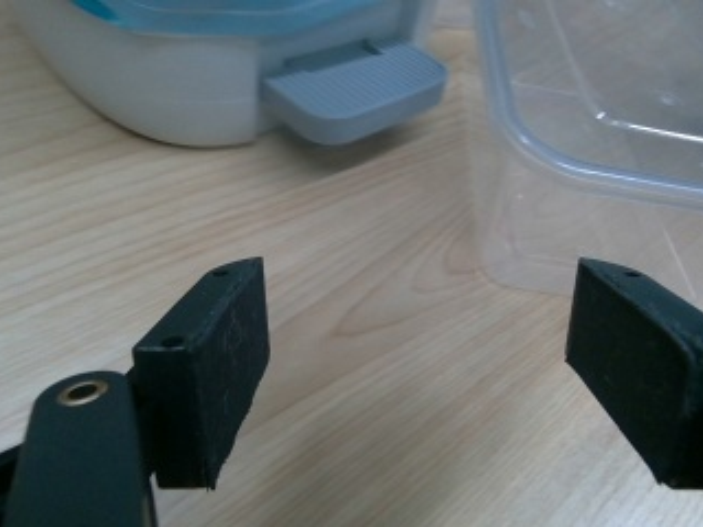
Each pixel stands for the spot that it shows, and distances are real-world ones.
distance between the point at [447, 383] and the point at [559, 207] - 6 centimeters
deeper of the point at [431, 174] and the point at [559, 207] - the point at [431, 174]
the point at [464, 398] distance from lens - 13 centimeters
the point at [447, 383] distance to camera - 13 centimeters
